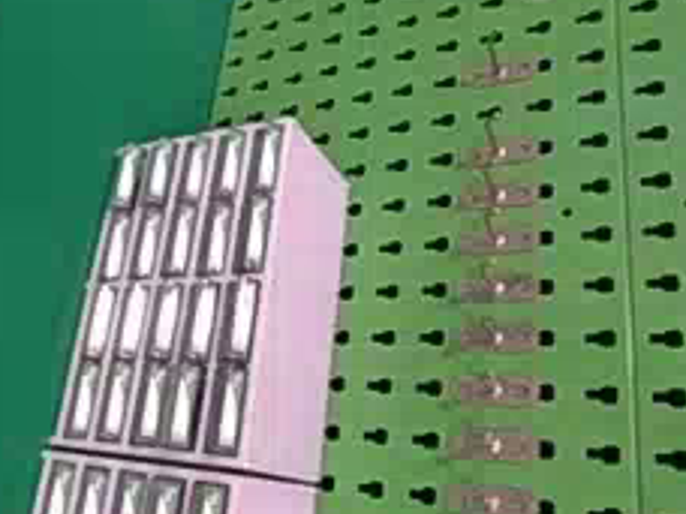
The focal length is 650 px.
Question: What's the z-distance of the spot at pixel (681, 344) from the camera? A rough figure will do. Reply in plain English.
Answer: Roughly 58 cm from the viewpoint.

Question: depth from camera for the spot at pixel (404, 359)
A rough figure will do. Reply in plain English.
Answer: About 65 cm.

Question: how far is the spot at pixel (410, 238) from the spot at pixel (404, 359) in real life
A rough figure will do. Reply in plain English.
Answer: Just about 13 cm.

